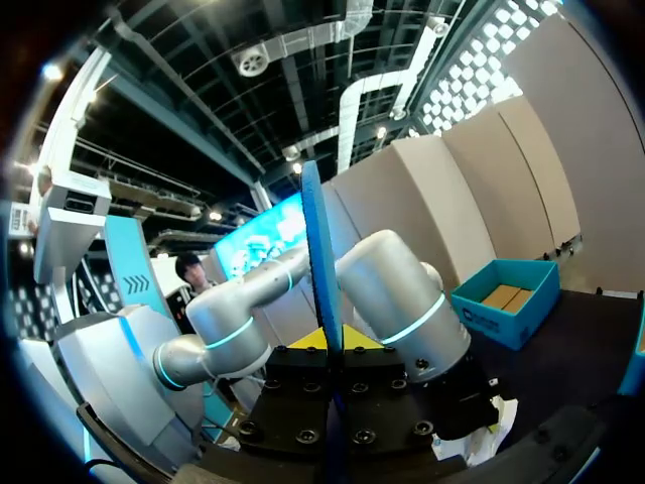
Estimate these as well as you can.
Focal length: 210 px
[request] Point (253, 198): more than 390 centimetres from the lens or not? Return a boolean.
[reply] true
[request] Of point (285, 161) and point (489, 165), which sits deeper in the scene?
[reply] point (285, 161)
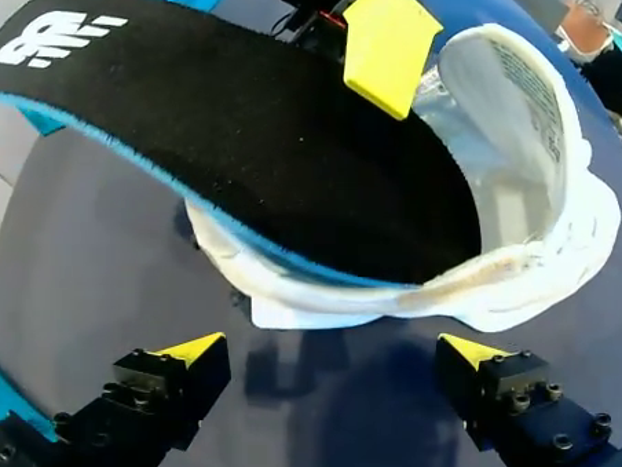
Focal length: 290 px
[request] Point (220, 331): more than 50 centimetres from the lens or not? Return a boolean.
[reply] false
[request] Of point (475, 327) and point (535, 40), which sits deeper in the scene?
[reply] point (535, 40)
